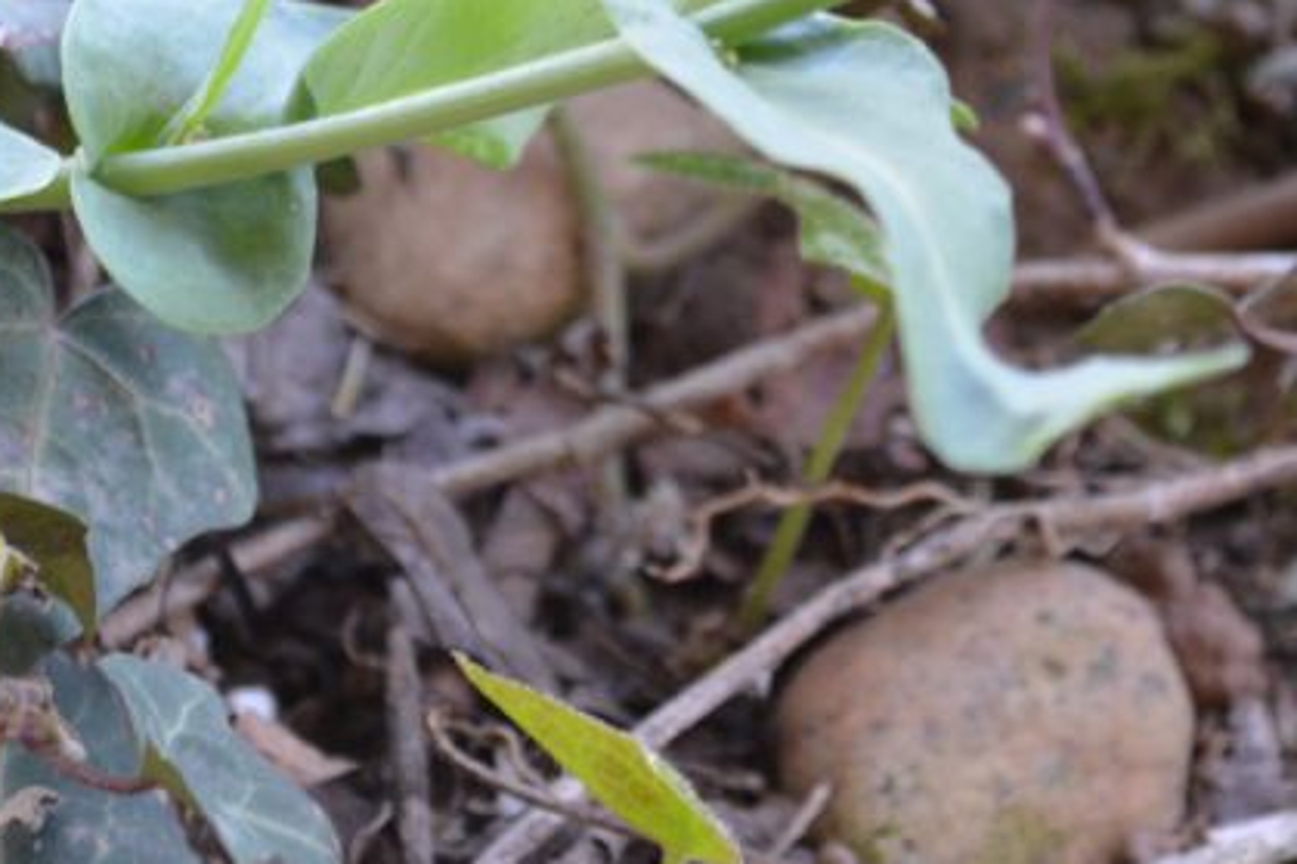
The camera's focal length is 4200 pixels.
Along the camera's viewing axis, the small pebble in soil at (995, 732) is 37.2 cm out.
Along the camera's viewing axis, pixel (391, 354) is 40.4 cm out.
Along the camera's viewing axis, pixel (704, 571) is 39.3 cm out.
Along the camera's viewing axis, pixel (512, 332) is 40.8 cm out.
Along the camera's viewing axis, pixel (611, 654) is 38.5 cm out.
